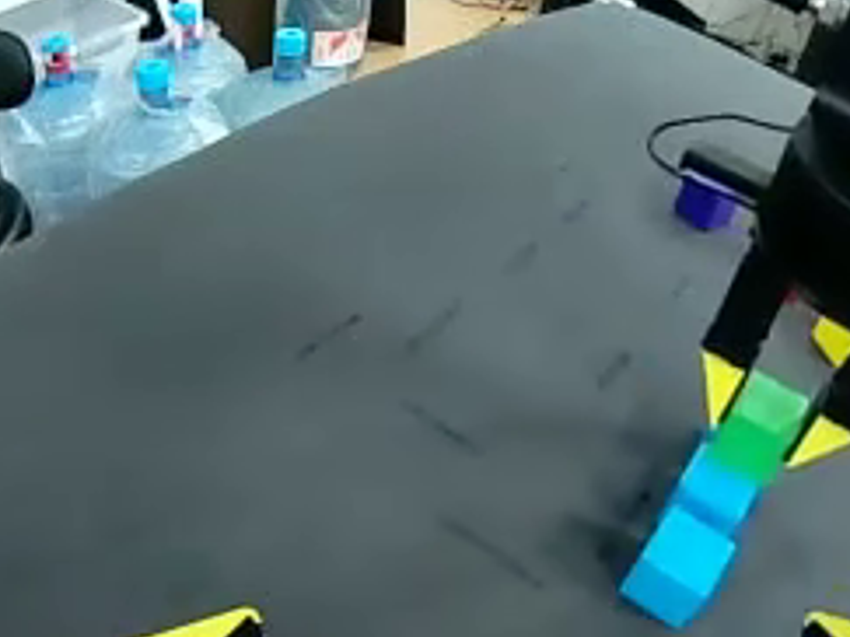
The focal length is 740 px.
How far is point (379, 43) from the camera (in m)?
2.245
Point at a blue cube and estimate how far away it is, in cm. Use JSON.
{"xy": [680, 568], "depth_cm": 26.2}
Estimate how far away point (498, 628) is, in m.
0.263
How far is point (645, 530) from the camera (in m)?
0.307
